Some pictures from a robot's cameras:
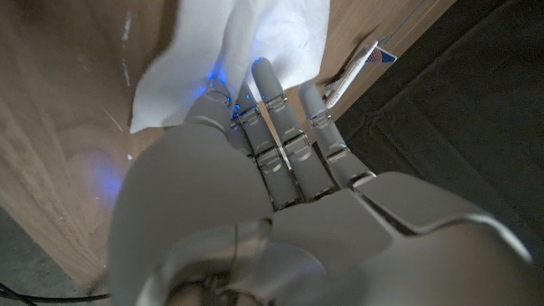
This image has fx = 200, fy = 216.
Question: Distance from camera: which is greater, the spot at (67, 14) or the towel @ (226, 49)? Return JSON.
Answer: {"answer": "towel @ (226, 49)"}

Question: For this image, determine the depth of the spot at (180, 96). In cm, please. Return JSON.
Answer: {"answer_cm": 12.4}

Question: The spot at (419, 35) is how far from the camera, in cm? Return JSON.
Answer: {"answer_cm": 48.6}

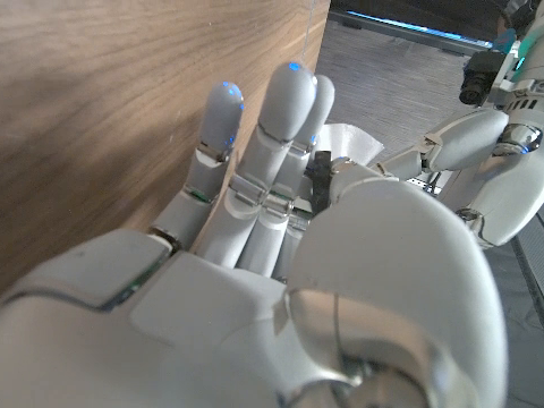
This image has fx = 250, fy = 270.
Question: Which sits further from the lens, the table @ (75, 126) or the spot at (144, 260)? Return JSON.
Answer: {"answer": "table @ (75, 126)"}

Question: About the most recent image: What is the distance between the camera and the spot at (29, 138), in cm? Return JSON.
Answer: {"answer_cm": 10.3}

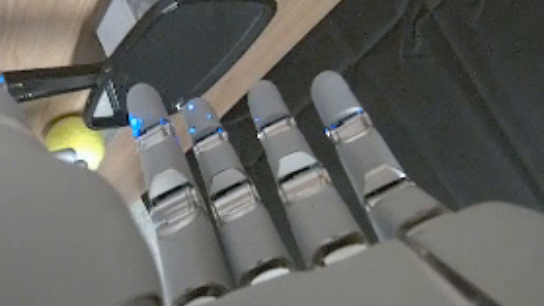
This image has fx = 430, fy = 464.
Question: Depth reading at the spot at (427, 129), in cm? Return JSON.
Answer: {"answer_cm": 57.7}

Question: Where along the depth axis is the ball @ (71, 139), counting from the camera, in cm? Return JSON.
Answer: {"answer_cm": 44.1}

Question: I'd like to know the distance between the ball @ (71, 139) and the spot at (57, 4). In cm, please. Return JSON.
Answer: {"answer_cm": 15.9}

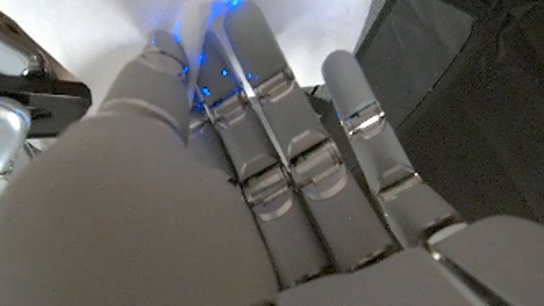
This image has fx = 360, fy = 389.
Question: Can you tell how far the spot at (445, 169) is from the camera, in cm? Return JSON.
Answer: {"answer_cm": 54.9}

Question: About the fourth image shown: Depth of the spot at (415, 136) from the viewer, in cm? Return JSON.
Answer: {"answer_cm": 57.8}

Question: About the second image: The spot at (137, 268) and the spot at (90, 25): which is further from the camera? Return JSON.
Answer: {"answer": "spot at (90, 25)"}

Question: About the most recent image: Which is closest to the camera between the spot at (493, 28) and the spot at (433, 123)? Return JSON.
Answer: {"answer": "spot at (493, 28)"}

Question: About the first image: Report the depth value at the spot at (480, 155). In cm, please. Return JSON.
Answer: {"answer_cm": 50.4}

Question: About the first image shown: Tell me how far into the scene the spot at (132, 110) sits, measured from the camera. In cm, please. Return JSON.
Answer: {"answer_cm": 11.6}

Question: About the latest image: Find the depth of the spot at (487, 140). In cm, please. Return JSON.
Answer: {"answer_cm": 49.7}

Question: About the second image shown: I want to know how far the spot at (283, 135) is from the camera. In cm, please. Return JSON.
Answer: {"answer_cm": 8.8}

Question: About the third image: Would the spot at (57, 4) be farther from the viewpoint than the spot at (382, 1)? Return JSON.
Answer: {"answer": false}

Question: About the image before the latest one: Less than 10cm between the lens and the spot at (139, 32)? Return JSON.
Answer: {"answer": false}

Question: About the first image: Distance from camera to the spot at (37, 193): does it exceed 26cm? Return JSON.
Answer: {"answer": false}

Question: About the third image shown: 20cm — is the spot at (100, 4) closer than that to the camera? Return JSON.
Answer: {"answer": false}

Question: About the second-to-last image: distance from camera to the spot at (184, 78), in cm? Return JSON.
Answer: {"answer_cm": 40.7}

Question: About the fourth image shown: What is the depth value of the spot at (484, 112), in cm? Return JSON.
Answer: {"answer_cm": 49.5}

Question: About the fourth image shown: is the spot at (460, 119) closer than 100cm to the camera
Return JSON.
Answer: {"answer": true}

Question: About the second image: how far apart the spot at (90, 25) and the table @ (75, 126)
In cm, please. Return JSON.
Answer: {"answer_cm": 4.1}

